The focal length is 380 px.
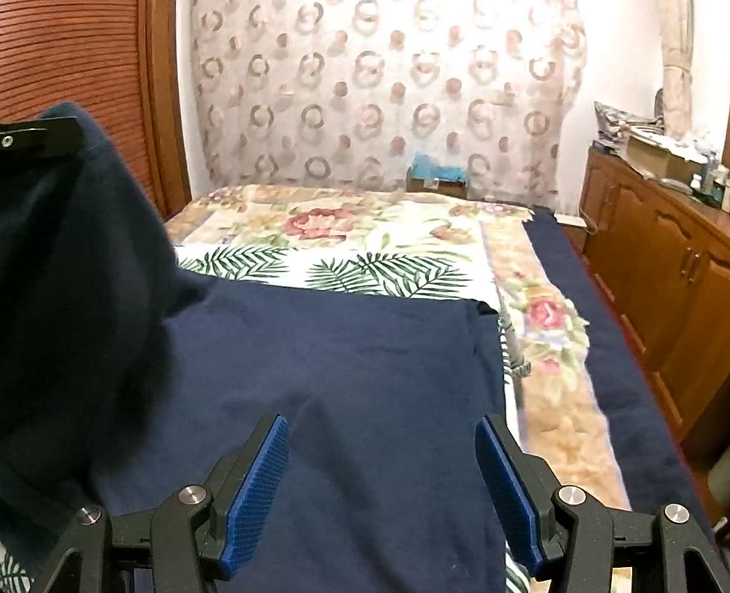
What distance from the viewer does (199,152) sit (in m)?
2.167

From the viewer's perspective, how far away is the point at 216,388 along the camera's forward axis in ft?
0.857

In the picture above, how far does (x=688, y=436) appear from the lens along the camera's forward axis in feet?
2.873

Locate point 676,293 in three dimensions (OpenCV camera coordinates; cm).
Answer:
(112.5, -3.9, 105.2)

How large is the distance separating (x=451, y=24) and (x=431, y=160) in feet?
2.613

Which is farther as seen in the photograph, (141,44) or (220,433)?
(141,44)

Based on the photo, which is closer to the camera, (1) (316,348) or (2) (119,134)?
(1) (316,348)

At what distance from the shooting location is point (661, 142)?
3.839 ft

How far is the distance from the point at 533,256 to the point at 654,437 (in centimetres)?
67.7

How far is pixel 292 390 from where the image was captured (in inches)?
10.04

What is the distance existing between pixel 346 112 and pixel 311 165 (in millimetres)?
377

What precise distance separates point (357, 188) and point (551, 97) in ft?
4.002

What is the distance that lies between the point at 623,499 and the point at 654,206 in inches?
51.67

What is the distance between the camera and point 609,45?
1.466 meters

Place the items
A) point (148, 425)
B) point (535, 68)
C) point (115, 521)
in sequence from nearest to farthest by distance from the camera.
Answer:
1. point (115, 521)
2. point (148, 425)
3. point (535, 68)

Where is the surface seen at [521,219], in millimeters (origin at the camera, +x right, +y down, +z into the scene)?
(567, -290, 1307)

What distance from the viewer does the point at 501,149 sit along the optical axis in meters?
1.894

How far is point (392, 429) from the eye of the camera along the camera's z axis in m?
0.226

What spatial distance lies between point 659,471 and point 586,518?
612 millimetres

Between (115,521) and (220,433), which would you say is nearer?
(115,521)

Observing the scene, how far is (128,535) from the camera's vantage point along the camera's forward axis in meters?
0.059

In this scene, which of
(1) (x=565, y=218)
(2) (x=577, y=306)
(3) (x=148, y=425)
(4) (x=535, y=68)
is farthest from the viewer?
(1) (x=565, y=218)

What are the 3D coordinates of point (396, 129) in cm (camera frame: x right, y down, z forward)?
(16.2, -91.6, 195.9)
